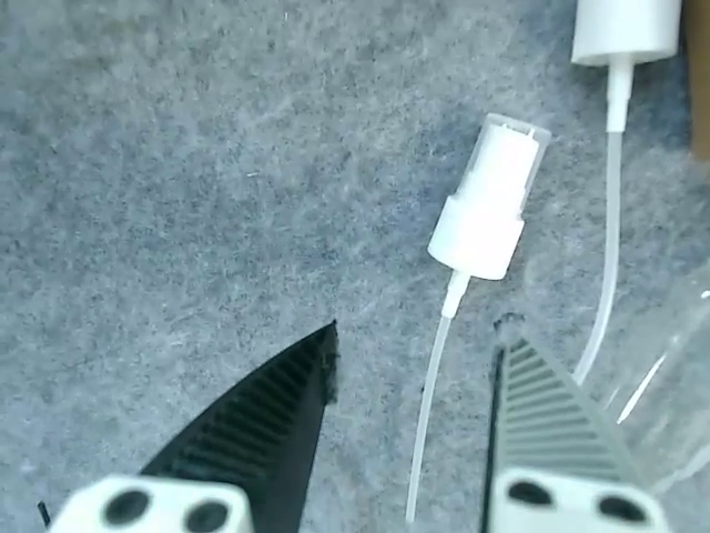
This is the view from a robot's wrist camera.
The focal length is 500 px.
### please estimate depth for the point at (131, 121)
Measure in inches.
5.9

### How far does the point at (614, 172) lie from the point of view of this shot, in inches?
5.3

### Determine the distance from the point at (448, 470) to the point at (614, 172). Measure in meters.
0.114

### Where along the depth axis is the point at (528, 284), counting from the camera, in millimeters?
155

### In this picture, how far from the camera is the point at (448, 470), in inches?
7.1

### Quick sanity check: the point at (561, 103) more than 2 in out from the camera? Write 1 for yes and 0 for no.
1

